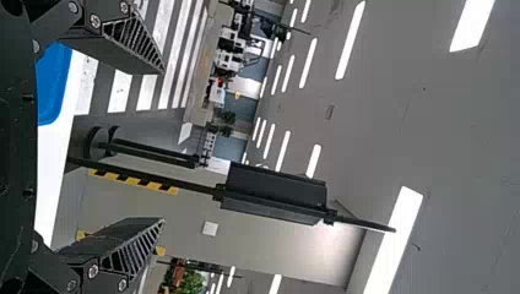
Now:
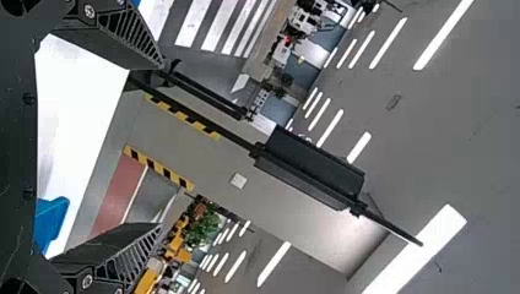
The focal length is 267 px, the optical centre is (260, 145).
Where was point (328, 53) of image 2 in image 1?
[260, 83]
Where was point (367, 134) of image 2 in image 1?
[317, 146]
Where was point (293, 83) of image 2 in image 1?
[236, 119]
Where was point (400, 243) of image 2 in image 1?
[377, 236]
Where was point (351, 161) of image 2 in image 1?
[310, 175]
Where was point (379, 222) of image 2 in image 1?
[353, 222]
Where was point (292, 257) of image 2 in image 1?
[287, 288]
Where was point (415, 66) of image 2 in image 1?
[336, 76]
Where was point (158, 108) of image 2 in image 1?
[106, 180]
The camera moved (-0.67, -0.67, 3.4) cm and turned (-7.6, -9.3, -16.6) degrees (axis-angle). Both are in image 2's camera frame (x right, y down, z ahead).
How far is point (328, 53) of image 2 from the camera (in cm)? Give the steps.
Same point in image 1: (260, 83)
Lens distortion: small
Without the rotation = (260, 83) rotated by (7.6, 9.3, 16.6) degrees = (328, 52)
Parallax in y = 52 − 53 = -1 px, too small to triangulate
Depth by eye ≈ 1101.5 cm
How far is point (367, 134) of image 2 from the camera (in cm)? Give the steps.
Same point in image 1: (317, 146)
Lens distortion: small
Without the rotation = (317, 146) rotated by (7.6, 9.3, 16.6) degrees = (367, 134)
Parallax in x = 367 − 367 = 0 px, too small to triangulate
Depth by eye ≈ 422.3 cm
